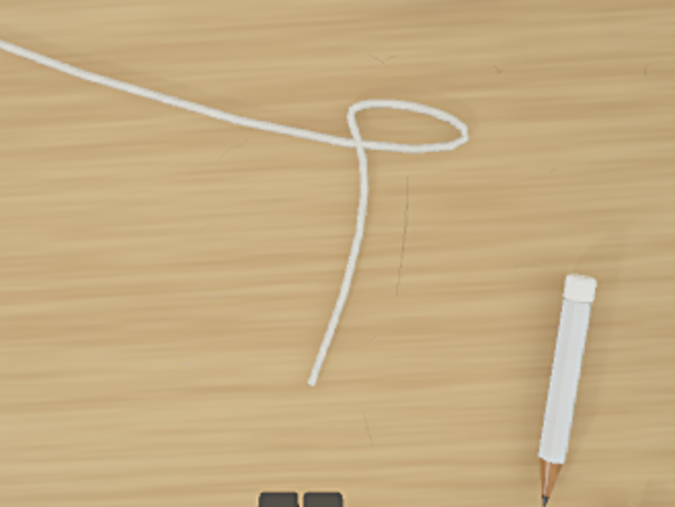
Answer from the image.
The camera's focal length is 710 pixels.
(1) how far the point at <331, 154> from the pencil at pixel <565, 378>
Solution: That's roughly 12.2 cm.
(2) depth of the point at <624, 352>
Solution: Around 28.4 cm.
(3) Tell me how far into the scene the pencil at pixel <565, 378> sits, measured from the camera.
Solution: The pencil at pixel <565, 378> sits about 27.5 cm away.
